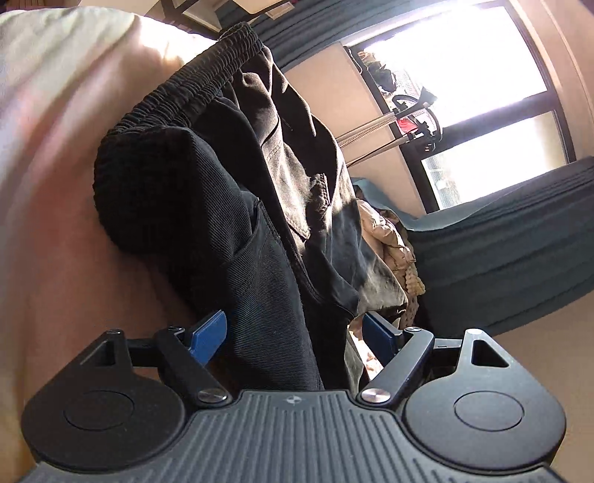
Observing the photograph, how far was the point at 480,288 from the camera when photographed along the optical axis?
1.694 metres

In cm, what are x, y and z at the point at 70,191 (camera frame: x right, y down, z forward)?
(-14.7, -3.8, 13.8)

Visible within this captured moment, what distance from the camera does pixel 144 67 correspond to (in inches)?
8.68

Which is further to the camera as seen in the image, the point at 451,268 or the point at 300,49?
the point at 451,268

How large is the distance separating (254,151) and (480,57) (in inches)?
80.10

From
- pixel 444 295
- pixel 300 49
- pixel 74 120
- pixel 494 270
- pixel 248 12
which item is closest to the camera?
pixel 74 120

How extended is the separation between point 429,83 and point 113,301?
201.3 cm

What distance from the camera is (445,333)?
1.942 meters

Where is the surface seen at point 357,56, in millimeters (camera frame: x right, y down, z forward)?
(424, -1256, 1472)

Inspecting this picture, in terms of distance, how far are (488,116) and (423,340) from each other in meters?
2.013

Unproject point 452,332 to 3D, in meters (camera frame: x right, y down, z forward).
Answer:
(1.292, 0.682, 1.920)

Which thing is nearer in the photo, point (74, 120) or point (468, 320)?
point (74, 120)

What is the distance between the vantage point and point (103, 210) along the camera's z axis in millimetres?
152

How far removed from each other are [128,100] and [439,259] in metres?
1.892

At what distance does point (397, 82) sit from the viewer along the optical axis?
1.534 m

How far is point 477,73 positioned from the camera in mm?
1286

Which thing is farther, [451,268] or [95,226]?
[451,268]

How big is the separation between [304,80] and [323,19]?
0.433 metres

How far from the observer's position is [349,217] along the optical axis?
0.546 metres

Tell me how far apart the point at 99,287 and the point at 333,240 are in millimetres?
388

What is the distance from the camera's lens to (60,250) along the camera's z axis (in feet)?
0.410

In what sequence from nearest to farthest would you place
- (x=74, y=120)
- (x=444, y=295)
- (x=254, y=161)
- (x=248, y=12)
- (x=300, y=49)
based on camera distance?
(x=74, y=120) → (x=254, y=161) → (x=248, y=12) → (x=300, y=49) → (x=444, y=295)

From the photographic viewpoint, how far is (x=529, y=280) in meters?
1.513
